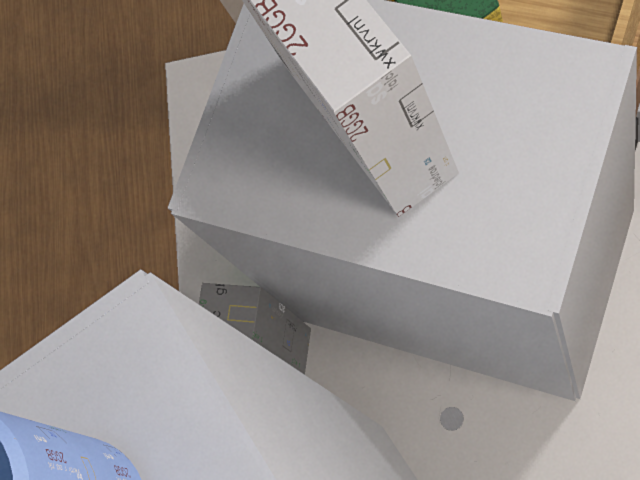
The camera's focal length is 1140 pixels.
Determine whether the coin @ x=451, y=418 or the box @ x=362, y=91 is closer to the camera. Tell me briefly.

Of the coin @ x=451, y=418 and the box @ x=362, y=91, the camera is closer to the box.

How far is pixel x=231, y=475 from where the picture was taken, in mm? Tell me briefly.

The camera is separated from pixel x=231, y=475 by 581 millimeters.

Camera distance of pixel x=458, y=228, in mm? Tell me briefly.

Along the camera's viewing axis, pixel x=458, y=228 is 844 millimeters out.

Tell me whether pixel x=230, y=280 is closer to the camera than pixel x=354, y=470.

no

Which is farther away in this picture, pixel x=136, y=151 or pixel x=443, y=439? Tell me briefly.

Of pixel x=136, y=151 and pixel x=443, y=439, the one farther from the camera is pixel x=136, y=151.

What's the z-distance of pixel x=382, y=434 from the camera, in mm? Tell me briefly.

The estimated depth of pixel x=382, y=434 from the camera is 1166 millimeters.

